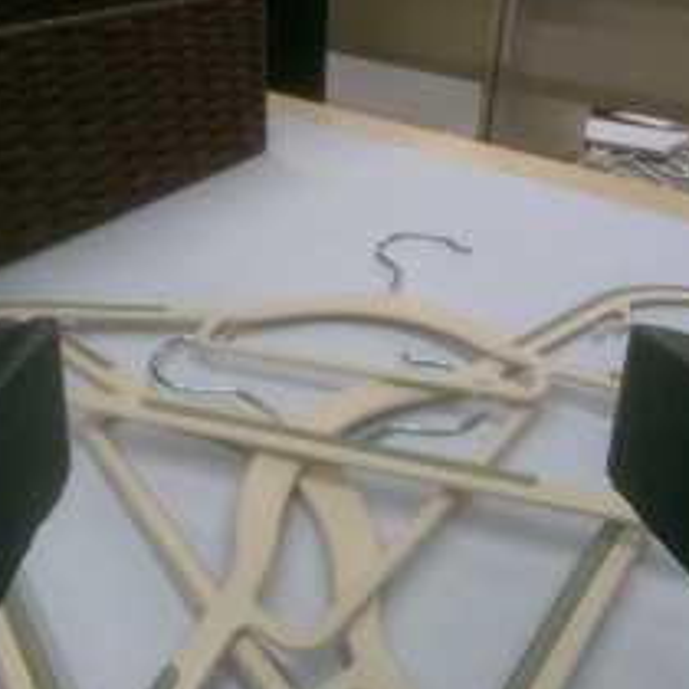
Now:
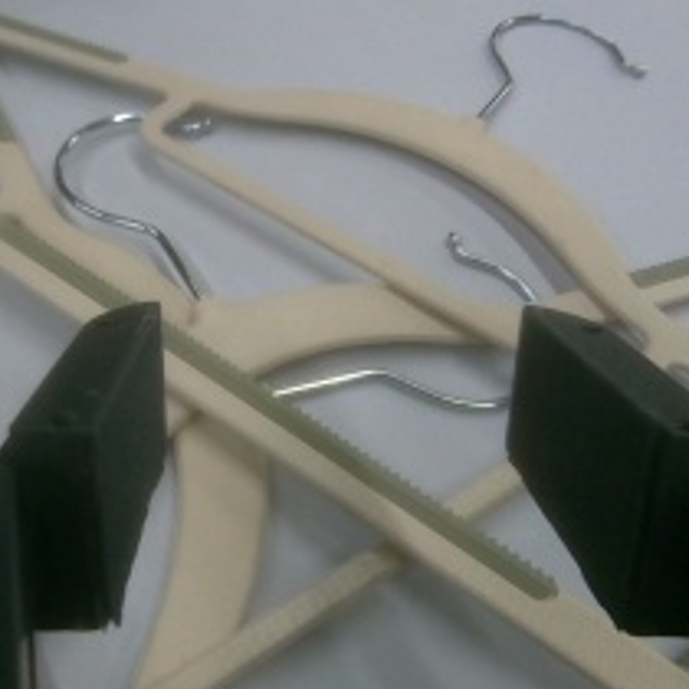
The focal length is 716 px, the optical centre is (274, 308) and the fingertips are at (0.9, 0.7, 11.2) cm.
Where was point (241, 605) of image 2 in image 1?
[375, 544]
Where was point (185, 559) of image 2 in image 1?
[332, 534]
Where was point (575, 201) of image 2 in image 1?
[464, 318]
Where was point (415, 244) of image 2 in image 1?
[384, 361]
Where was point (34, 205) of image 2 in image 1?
[149, 395]
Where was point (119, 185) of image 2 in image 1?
[193, 375]
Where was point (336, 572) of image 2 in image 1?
[420, 517]
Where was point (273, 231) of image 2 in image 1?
[301, 373]
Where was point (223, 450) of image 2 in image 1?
[327, 481]
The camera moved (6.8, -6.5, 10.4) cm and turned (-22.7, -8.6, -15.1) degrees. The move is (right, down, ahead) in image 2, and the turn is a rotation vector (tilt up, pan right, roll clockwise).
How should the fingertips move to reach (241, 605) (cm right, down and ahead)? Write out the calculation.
Match in image 1: (375, 544)
Lens distortion: small
With the camera's turn undone = (375, 544) rotated by (22.7, 8.6, 15.1) degrees = (452, 289)
Parallax in y = 289 - 605 = -316 px
Pixels from centre = 289 - 308 = -19 px
Depth = (focal length * move down - pixels from centre * move ahead) / parallax = (716 * (-6.5) - (-19) * 10.4) / (-316) = (-4654 - (-197.6)) / (-316) = -4456.4 / (-316) = 14.1 cm
Right of the camera = (x - centre x) * depth / focal length = (241 - 274) * 14.1 / 716 = -0.6 cm
Down from the camera = (y - centre y) * depth / focal length = (605 - 308) * 14.1 / 716 = 5.8 cm
Offset = (right, down, depth) - fingertips = (-0.6, 5.8, 14.1) - (0.9, 0.7, 11.2) = (-1.5, 5.1, 2.9) cm
Would closing now pinch that exact spot? no
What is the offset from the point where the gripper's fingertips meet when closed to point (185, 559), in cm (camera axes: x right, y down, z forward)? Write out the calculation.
Match in image 1: (332, 534)
Lens distortion: small
With the camera's turn undone = (332, 534) rotated by (22.7, 8.6, 15.1) degrees = (414, 268)
Parallax in y = 268 - 559 = -291 px
Pixels from centre = 268 - 308 = -40 px
Depth = (focal length * move down - pixels from centre * move ahead) / parallax = (716 * (-6.5) - (-40) * 10.4) / (-291) = (-4654 - (-416)) / (-291) = -4238 / (-291) = 14.6 cm
Right of the camera = (x - centre x) * depth / focal length = (185 - 274) * 14.6 / 716 = -1.8 cm
Down from the camera = (y - centre y) * depth / focal length = (559 - 308) * 14.6 / 716 = 5.1 cm
Offset = (right, down, depth) - fingertips = (-1.8, 5.1, 14.6) - (0.9, 0.7, 11.2) = (-2.7, 4.4, 3.4) cm
Would closing now pinch that exact spot? no
